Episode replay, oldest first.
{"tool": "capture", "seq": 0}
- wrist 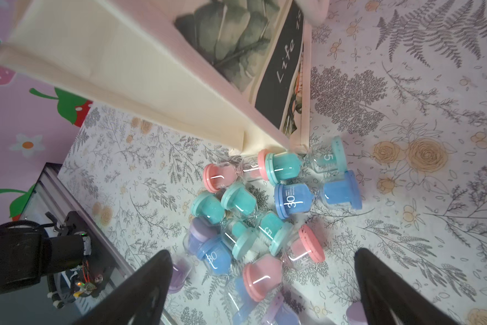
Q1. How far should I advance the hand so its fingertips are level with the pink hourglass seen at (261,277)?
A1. 8.2 centimeters

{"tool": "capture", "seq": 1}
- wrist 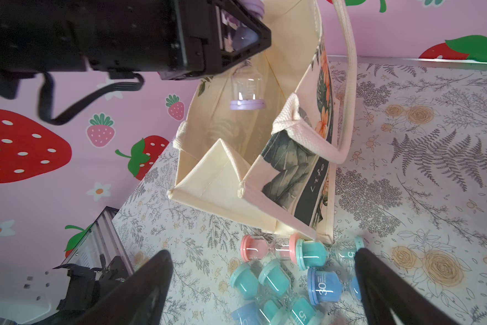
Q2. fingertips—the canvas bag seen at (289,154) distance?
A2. 9.9 centimeters

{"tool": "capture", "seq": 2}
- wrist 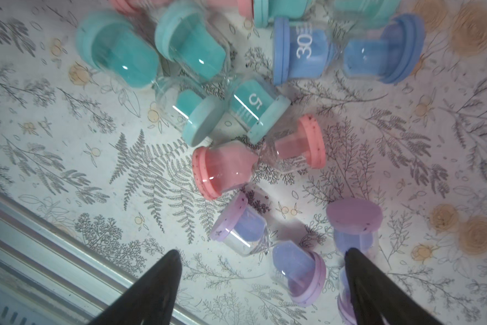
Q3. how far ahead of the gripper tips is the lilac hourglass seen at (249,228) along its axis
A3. 4.9 centimeters

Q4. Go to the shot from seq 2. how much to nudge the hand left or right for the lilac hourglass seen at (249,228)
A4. left by 1.1 centimeters

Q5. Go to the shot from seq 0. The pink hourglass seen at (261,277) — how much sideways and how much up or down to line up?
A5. left by 0.1 centimeters, then down by 14.2 centimeters

